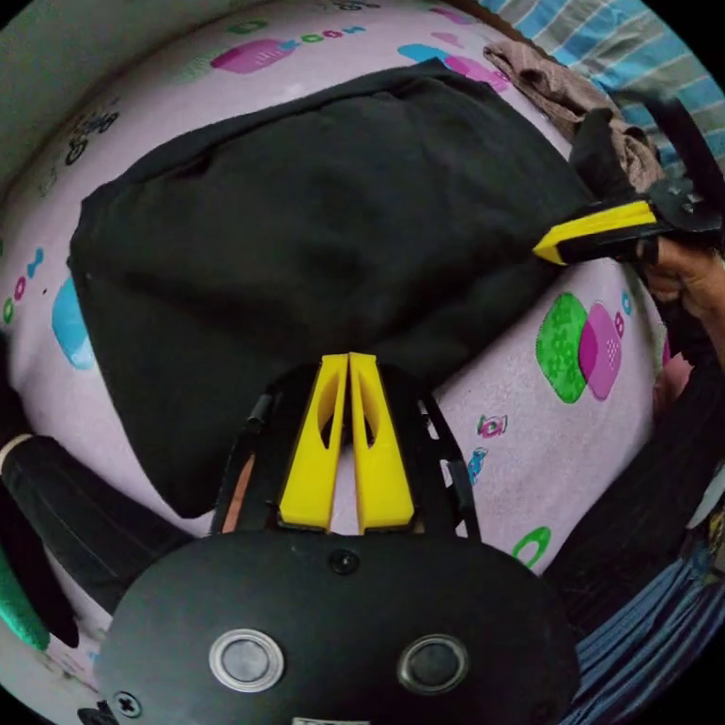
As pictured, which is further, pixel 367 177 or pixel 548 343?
pixel 548 343

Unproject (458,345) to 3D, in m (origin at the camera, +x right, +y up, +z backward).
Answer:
(0.090, 0.016, -0.239)

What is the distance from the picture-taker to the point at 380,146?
0.21 meters

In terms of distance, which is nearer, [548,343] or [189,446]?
[189,446]

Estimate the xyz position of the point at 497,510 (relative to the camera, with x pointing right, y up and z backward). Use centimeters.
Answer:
(18.0, -19.0, -29.0)

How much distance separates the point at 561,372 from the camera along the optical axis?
1.013ft

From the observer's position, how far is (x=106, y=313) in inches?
6.79

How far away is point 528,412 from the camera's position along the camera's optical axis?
11.67 inches

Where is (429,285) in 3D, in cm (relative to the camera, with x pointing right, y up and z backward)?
(5.8, 6.6, -21.7)

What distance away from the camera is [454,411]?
10.82 inches

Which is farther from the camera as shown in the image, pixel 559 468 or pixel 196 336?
pixel 559 468

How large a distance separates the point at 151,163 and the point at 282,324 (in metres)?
0.23

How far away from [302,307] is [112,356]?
19.0 centimetres

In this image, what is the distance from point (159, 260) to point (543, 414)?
469 millimetres

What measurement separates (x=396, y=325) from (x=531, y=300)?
0.645ft

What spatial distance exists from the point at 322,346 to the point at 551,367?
0.30 metres

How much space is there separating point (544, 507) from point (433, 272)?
37.1 centimetres

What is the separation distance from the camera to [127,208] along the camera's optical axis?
166 millimetres

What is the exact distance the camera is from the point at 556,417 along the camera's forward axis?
1.009 ft

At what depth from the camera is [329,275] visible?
19.4 centimetres

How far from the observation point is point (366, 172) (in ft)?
0.67
